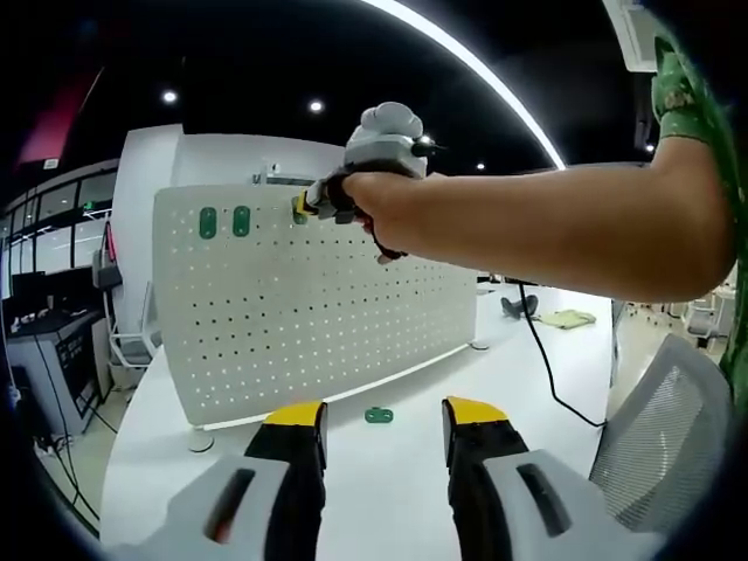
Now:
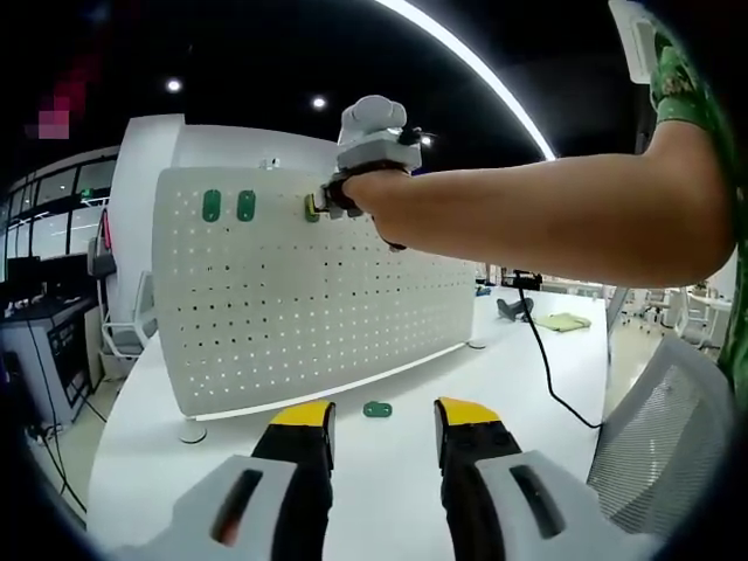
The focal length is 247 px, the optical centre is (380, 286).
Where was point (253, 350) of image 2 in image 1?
[255, 360]
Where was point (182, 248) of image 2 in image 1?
[182, 265]
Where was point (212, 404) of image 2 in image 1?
[218, 414]
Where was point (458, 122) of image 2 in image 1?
[456, 120]
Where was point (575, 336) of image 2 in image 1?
[580, 332]
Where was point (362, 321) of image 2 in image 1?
[363, 329]
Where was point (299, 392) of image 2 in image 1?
[302, 399]
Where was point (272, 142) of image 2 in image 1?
[270, 148]
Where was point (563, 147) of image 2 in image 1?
[564, 141]
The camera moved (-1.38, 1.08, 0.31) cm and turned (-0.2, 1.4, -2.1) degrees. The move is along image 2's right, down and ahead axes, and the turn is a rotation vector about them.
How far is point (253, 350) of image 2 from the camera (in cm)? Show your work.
Match in image 1: (255, 360)
Lens distortion: too large to triangulate
Estimated depth: about 32.2 cm
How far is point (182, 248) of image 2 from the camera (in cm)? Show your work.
Match in image 1: (182, 265)
Lens distortion: too large to triangulate
Estimated depth: about 24.6 cm
